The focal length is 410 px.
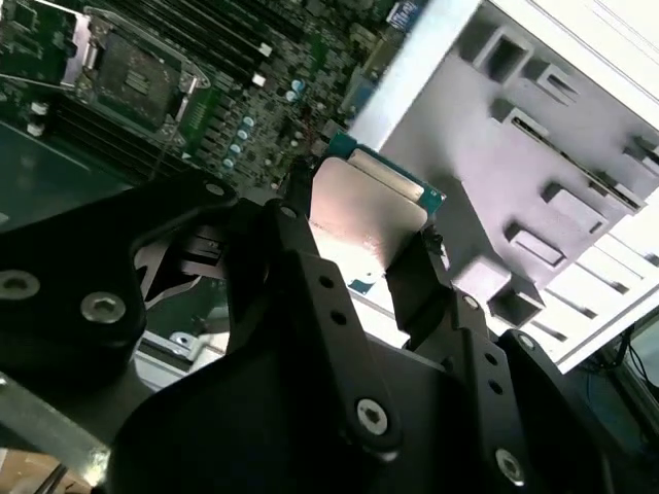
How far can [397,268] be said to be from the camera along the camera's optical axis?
15.1 centimetres

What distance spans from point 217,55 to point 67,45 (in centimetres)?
12.1

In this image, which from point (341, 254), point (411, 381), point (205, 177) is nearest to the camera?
point (411, 381)

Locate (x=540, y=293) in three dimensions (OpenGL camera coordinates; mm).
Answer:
(220, -51, -421)

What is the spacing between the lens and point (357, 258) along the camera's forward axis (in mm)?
154

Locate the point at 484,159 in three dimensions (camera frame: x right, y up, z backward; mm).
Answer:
(134, 74, -348)

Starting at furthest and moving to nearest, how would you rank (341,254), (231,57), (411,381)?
(231,57), (341,254), (411,381)

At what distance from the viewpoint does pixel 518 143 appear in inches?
13.36

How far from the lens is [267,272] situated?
0.319 ft

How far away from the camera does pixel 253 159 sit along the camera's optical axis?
0.351m

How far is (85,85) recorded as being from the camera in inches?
12.83

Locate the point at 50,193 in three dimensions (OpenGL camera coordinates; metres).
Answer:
(-0.215, 0.040, -0.315)

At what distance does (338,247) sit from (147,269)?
0.076 meters

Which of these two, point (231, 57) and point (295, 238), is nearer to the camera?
point (295, 238)

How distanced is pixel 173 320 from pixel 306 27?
0.229m

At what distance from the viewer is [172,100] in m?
0.330

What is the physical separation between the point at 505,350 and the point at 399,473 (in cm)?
5.9

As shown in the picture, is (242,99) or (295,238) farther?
(242,99)

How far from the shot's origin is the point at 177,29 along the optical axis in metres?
0.303

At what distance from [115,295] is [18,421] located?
21 millimetres

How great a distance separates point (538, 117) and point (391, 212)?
0.253 meters

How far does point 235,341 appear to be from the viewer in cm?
9.4

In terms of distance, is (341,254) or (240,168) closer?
(341,254)
